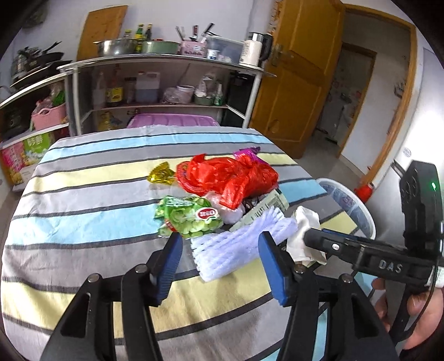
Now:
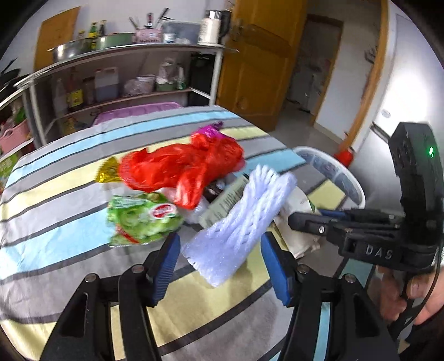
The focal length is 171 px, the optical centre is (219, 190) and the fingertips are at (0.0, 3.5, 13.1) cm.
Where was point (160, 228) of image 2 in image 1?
[202, 227]
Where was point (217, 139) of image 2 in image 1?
[257, 162]
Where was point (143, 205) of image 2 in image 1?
[190, 207]
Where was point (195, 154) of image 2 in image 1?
[241, 168]
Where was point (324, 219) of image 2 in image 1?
[339, 238]
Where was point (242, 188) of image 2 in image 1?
[273, 203]
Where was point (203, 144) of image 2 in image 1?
[247, 163]
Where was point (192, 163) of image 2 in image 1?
[238, 174]
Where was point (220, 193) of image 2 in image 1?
[253, 208]
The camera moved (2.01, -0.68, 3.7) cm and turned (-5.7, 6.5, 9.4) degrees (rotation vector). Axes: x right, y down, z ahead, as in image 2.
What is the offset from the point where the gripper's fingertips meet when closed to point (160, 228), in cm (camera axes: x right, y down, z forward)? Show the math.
Match in image 1: (202, 227)
Lens distortion: too large to triangulate
Estimated depth ≈ 12.6 cm
Right of the camera ≈ -4.6 cm
Down from the camera ≈ 3.0 cm
Offset = (right, down, depth) − fingertips = (-4.6, 3.0, 12.6) − (0.0, 3.5, 13.1) = (-4.6, -0.5, -0.5) cm
Would closing now pinch that exact spot? maybe
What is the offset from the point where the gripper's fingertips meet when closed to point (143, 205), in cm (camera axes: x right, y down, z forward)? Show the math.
Match in image 1: (190, 207)
Lens distortion: too large to triangulate
Estimated depth ≈ 12.9 cm
Right of the camera ≈ -6.2 cm
Down from the camera ≈ 1.2 cm
Offset = (right, down, depth) − fingertips = (-6.2, 1.2, 12.9) − (0.0, 3.5, 13.1) = (-6.2, -2.3, -0.2) cm
Would closing now pinch that exact spot? no
